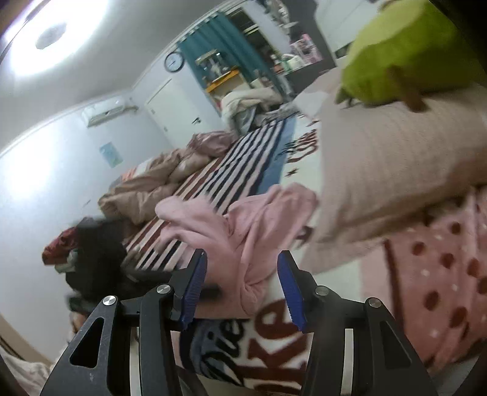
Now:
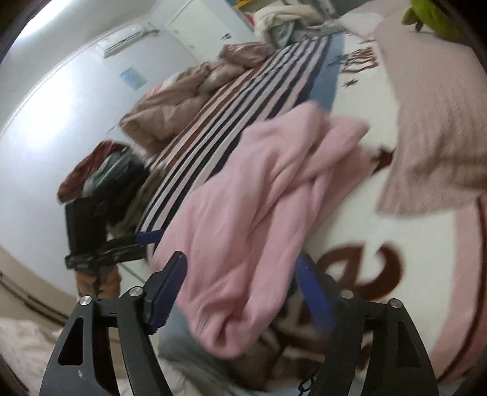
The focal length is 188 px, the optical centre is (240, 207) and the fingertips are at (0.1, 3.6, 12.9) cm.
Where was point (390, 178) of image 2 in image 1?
[310, 246]
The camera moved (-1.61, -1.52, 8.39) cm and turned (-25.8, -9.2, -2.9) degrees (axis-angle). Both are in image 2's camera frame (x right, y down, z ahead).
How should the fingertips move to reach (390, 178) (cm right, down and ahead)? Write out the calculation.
Match in image 1: (310, 246)
Lens distortion: too large to triangulate
Depth by eye ≈ 13.6 cm
Right of the camera ≈ 14.6 cm
Down from the camera ≈ -2.8 cm
From the fingertips = (right, down, depth) - fingertips = (14.6, -2.8, 13.6) - (0.1, 3.6, 12.9) = (14.5, -6.4, 0.7) cm
Between the fingers? no
